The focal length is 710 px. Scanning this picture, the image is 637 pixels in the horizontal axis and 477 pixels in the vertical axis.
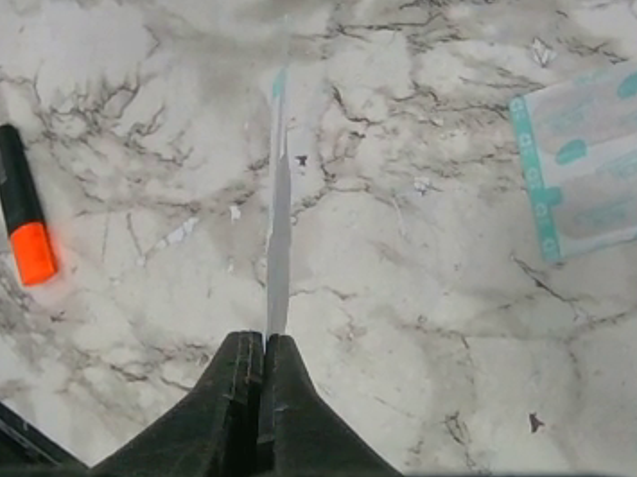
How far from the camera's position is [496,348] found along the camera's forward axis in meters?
0.281

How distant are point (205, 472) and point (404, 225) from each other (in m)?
0.235

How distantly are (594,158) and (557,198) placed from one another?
19mm

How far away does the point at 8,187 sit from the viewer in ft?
1.422

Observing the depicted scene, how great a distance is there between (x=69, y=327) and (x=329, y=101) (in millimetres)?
219

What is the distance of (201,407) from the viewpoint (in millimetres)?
99

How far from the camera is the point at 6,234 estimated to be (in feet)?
1.508

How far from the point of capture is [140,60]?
39.1 cm

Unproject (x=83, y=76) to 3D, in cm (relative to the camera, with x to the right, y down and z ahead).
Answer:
(-14.1, -9.7, 41.9)

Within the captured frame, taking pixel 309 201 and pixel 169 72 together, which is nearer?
pixel 309 201

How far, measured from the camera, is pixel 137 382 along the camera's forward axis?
391mm

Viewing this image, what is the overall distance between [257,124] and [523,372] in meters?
0.170

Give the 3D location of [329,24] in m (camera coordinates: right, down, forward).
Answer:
(0.005, -0.098, 0.326)

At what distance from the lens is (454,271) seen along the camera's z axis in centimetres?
29.1

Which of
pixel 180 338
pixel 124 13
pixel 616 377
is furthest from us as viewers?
pixel 124 13

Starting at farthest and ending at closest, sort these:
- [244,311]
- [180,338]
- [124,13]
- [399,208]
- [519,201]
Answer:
[124,13]
[180,338]
[244,311]
[399,208]
[519,201]

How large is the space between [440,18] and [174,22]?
153 mm

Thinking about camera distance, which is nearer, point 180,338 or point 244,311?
point 244,311

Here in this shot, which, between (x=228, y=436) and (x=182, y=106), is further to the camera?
(x=182, y=106)

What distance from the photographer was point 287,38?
338mm

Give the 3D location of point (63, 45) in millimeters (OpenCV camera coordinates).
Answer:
(-157, -118, 429)

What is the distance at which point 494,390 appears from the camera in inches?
11.06

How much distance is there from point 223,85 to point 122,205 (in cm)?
9.5
